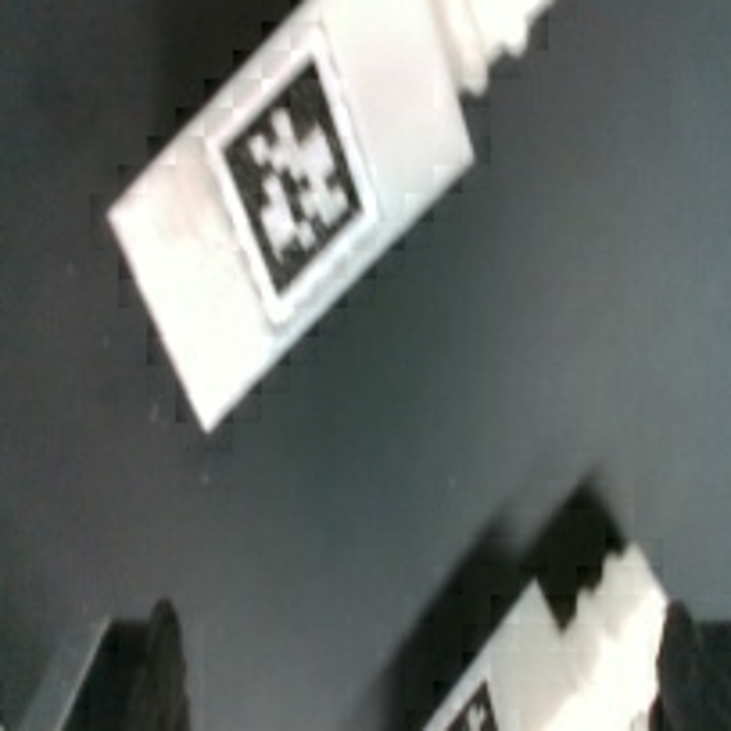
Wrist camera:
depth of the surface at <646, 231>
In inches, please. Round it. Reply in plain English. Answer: I'd estimate 6 inches.
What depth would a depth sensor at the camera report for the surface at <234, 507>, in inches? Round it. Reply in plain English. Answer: The depth is 6 inches.
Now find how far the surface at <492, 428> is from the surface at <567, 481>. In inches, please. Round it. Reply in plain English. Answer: approx 1 inch
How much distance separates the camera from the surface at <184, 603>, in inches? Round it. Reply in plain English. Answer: Estimated at 6 inches.
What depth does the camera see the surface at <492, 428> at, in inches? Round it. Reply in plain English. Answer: It's roughly 6 inches from the lens.
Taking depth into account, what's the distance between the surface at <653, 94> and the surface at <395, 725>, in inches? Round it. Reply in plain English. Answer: Straight line: 5 inches.
